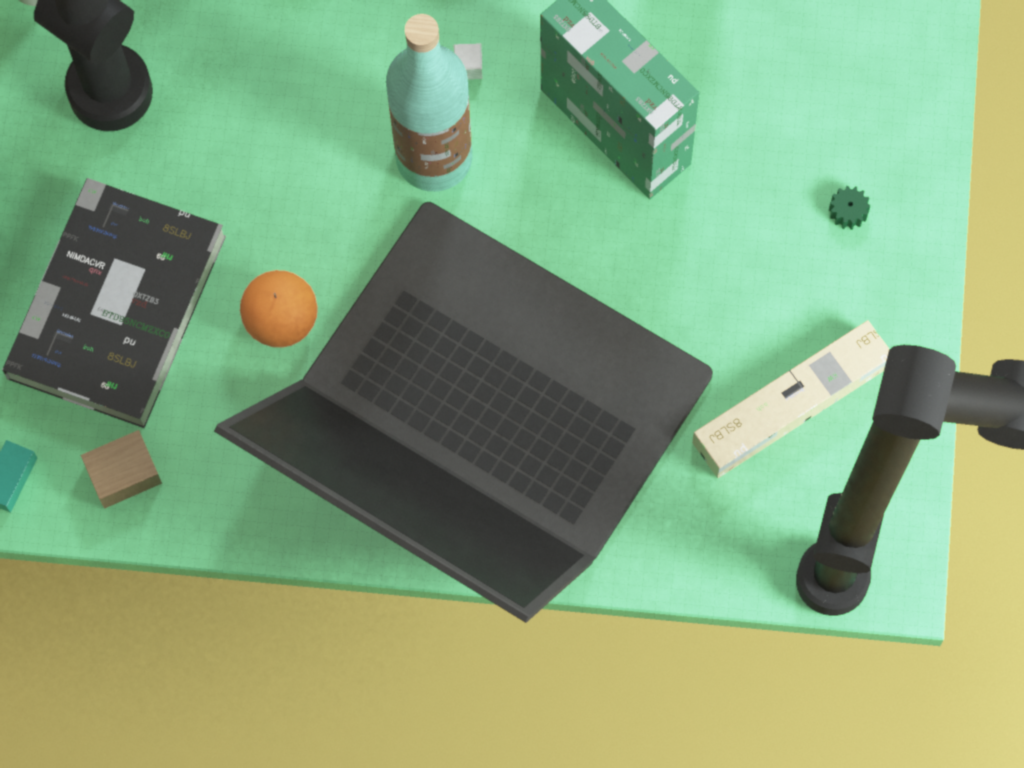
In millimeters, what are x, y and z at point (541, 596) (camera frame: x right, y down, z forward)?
(26, 190, 2748)

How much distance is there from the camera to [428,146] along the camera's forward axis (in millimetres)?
2901

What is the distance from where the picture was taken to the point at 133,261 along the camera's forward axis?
2962 mm

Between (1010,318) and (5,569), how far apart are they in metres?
1.30

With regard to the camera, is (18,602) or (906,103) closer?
(906,103)

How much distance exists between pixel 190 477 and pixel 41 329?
0.20 metres

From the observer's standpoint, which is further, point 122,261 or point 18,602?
point 18,602

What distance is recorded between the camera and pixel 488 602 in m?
2.91

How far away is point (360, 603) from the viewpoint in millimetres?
3784

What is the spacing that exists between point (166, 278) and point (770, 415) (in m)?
0.59

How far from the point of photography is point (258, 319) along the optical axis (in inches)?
114.64

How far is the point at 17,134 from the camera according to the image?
3038 millimetres

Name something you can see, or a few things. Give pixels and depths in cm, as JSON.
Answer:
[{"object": "box", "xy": [791, 399], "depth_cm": 290.6}, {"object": "bottle", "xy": [429, 110], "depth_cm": 282.9}]

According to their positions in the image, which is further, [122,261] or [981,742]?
[981,742]

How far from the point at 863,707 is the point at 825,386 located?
3.031 ft

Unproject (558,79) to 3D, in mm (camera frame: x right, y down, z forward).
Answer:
(45, -295, 2971)

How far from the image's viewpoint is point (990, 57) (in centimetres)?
399.5

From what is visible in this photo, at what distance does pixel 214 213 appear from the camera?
3.01m
